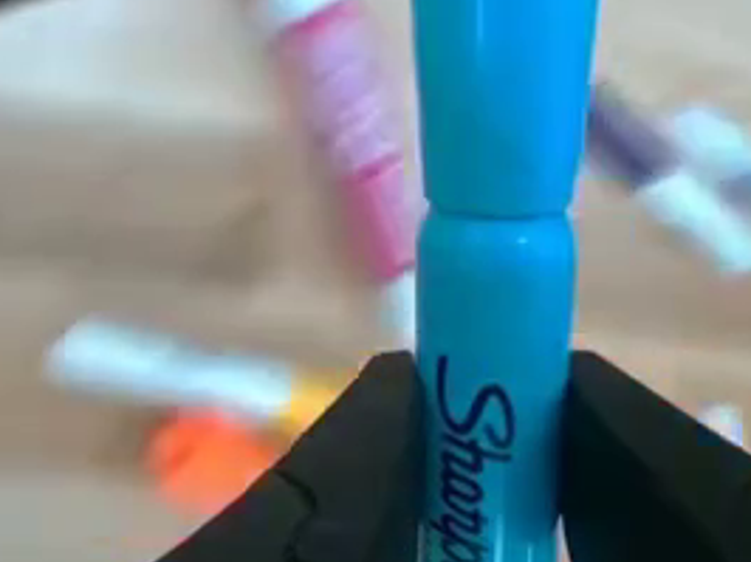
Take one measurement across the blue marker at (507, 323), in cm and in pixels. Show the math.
Real size ≈ 1.6 cm
Edge pixels: (415, 322), (570, 324)
Size in the image = sqrt((570 - 415)^2 + (324 - 322)^2) = 155 px
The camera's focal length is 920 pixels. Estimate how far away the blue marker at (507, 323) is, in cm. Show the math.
Depth = focal length * real size / size in the image = 920 * 1.6 / 155 = 9.5 cm
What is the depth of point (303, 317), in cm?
22.3
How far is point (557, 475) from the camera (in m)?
0.095
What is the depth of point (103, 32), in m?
0.200
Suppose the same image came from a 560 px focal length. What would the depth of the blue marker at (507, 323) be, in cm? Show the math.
Depth = focal length * real size / size in the image = 560 * 1.6 / 155 = 5.8 cm
